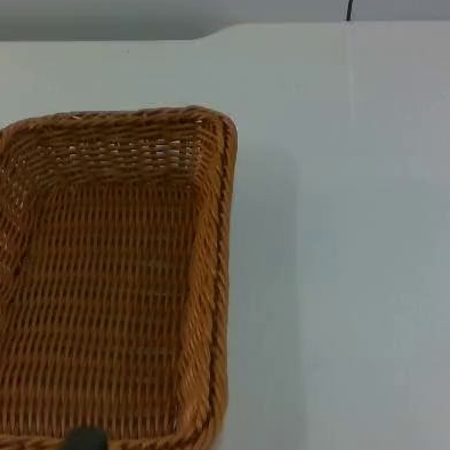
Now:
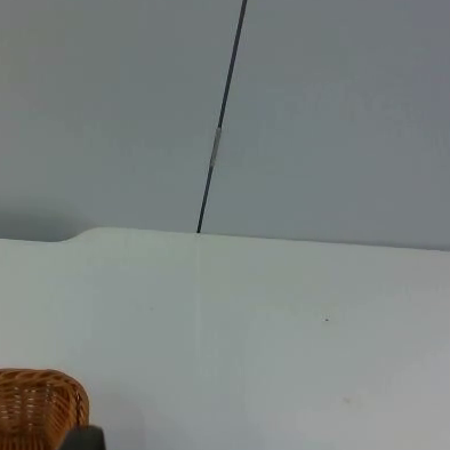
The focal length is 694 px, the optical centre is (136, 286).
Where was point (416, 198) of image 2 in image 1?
out of view
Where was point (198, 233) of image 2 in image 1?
[347, 21]
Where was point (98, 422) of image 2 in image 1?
[246, 178]
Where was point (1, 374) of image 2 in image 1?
[144, 113]
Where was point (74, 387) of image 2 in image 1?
[221, 118]
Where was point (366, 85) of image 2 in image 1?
out of view
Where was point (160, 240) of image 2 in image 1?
[305, 30]
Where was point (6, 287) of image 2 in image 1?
[144, 79]
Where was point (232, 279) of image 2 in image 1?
[388, 56]
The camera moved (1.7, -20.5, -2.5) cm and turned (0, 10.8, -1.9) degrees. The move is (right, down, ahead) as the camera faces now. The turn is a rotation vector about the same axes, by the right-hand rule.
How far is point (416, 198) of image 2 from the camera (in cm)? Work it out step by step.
Same point in image 1: out of view, so can't triangulate
Depth by eye ≈ 71.4 cm
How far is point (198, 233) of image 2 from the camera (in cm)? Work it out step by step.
Same point in image 1: (347, 21)
Lens distortion: small
Corrected for the turn = (347, 21) rotated by (0, -10.8, 1.9) degrees = (219, 36)
Disparity in y = 36 - 233 = -197 px
Pixels from centre = 36 - 286 = -250 px
Depth = (focal length × move down - pixels from centre × move ahead) / disparity = (694 × (-20.5) - (-250) × (-2.5)) / (-197) = (-14227 - 625) / (-197) = -14852 / (-197) = 75.4 cm
